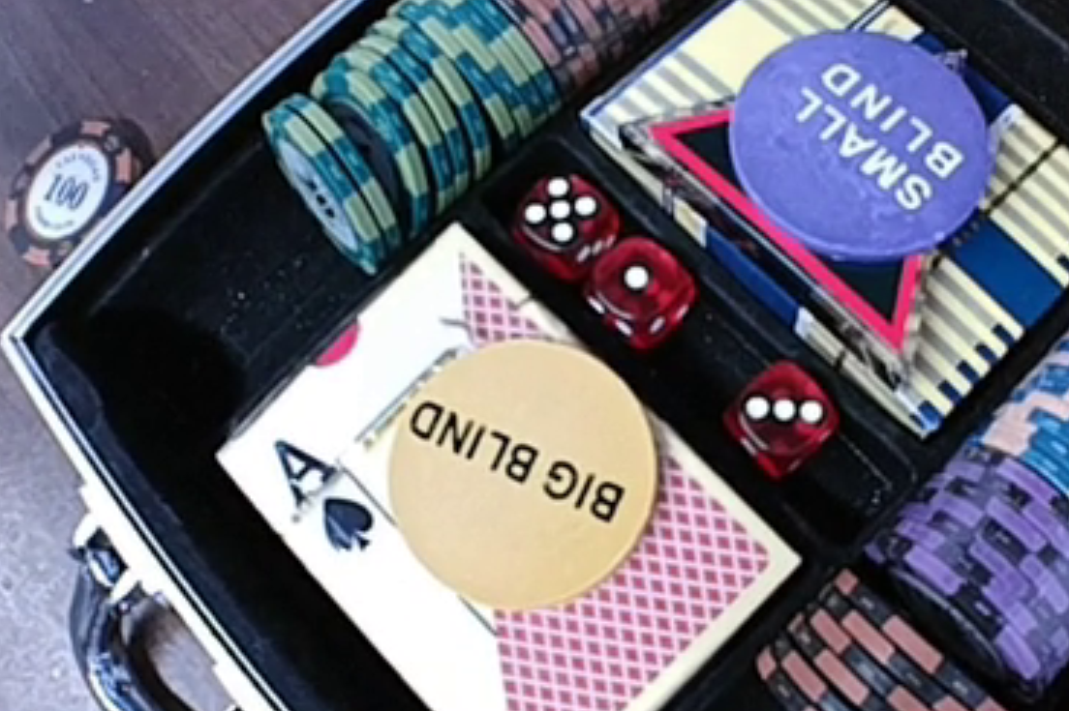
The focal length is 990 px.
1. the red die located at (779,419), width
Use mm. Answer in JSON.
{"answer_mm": 18}
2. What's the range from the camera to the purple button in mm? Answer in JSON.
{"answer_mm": 164}
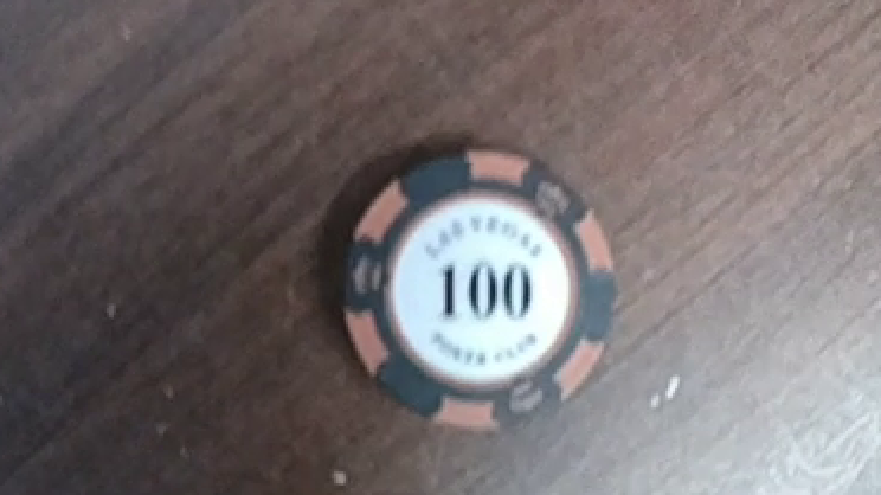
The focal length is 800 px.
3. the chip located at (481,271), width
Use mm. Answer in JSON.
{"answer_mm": 39}
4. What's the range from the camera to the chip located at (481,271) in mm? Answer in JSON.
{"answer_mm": 113}
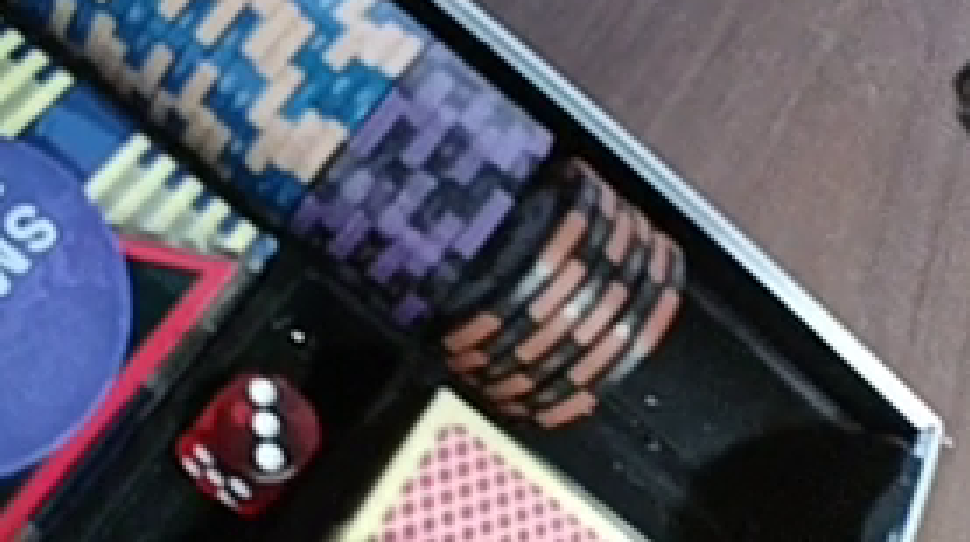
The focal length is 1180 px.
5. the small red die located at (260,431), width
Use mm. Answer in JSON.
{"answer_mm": 20}
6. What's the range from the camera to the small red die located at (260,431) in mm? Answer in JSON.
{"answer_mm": 166}
